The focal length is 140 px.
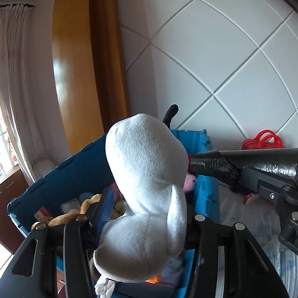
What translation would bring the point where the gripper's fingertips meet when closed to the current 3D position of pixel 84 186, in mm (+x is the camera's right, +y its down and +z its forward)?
(-201, 82, 286)

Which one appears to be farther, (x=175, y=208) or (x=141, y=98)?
(x=141, y=98)

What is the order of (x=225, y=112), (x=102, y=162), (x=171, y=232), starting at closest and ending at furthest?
(x=171, y=232) → (x=102, y=162) → (x=225, y=112)

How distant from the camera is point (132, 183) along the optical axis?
0.087 metres

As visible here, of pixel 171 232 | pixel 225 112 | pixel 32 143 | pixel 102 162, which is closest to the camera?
pixel 171 232

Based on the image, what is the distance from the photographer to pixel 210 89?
23.78 inches

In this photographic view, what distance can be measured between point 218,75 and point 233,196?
58.4 cm

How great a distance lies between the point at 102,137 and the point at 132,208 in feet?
1.547

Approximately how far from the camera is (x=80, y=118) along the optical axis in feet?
2.176

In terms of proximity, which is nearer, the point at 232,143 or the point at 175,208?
the point at 175,208

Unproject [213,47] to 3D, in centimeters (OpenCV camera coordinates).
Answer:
(32.5, -49.6, 50.3)

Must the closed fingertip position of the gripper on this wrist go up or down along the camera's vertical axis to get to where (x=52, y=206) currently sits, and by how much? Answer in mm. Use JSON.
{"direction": "down", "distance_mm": 114}

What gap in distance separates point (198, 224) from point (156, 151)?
2.07 inches

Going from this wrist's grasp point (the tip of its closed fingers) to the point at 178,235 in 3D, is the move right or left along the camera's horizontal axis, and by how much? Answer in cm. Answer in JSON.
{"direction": "right", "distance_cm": 2.6}

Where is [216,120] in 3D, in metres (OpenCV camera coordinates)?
(0.347, -0.149, 0.659)

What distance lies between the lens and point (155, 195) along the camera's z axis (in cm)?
8.5

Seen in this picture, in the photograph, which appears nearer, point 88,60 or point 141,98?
point 88,60

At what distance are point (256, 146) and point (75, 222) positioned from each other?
2.331ft

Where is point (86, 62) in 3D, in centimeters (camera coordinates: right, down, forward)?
(-28.3, -40.9, 52.4)

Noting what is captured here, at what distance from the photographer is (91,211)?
85 millimetres

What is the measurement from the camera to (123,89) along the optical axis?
605 mm

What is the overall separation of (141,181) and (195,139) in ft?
1.658

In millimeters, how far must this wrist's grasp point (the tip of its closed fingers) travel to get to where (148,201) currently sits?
46

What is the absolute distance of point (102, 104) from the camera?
2.092 feet

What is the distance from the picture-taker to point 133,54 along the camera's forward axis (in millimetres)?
610

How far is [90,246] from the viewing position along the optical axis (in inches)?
2.37

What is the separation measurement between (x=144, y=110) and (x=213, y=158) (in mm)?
646
